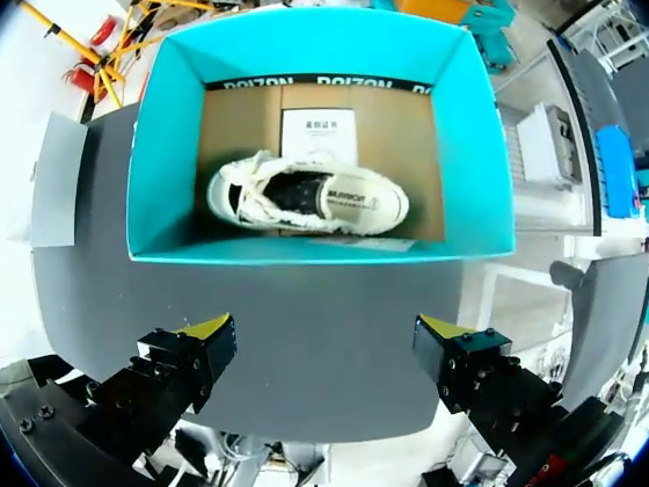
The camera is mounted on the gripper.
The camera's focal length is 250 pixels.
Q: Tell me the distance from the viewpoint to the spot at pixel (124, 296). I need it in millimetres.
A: Roughly 353 mm.
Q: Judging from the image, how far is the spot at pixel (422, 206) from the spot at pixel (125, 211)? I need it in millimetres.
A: Roughly 519 mm.
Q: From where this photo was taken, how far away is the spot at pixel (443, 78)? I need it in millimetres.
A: Roughly 277 mm.
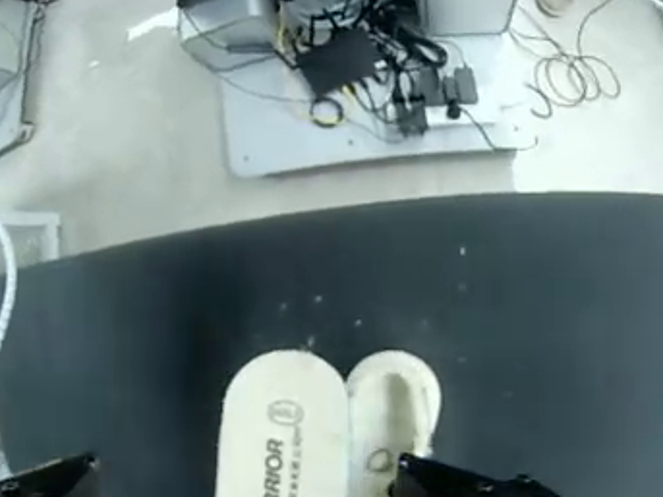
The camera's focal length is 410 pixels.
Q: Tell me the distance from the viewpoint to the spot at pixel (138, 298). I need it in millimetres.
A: Roughly 375 mm.
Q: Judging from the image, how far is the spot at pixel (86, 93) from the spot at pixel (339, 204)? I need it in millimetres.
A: Roughly 1058 mm.
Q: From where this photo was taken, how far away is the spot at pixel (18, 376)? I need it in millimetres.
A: Roughly 427 mm.
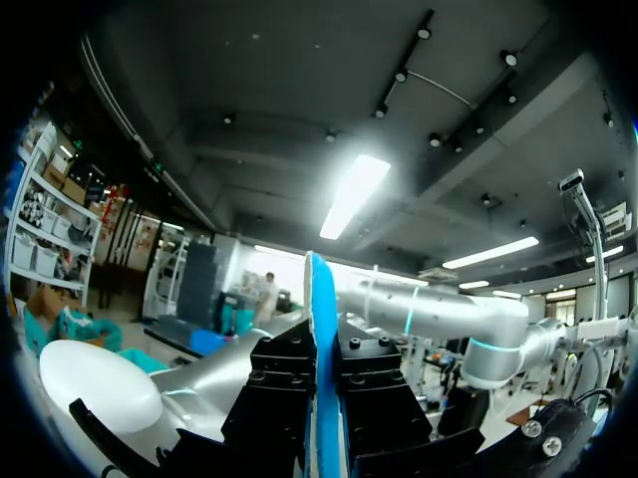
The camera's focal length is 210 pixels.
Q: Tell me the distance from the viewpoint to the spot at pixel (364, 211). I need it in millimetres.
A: Roughly 3566 mm.
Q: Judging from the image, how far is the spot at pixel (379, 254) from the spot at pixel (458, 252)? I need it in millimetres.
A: Roughly 1807 mm.
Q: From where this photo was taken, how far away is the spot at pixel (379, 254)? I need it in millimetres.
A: Roughly 4752 mm.
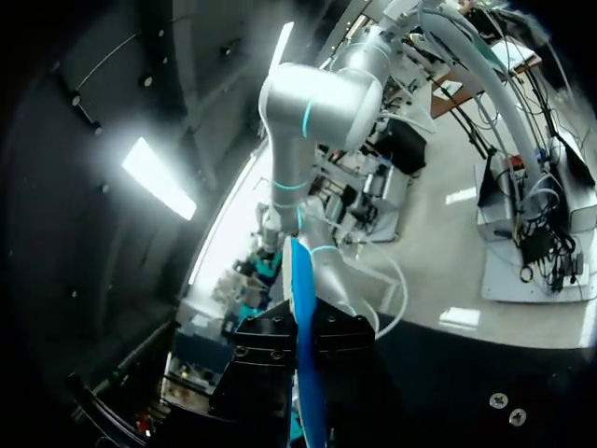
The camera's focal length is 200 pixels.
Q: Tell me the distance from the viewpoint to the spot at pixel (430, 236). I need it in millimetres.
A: Roughly 1333 mm.
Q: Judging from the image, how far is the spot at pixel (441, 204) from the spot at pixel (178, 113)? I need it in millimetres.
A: Roughly 3121 mm.
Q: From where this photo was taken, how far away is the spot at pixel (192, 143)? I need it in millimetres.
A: Roughly 2529 mm.
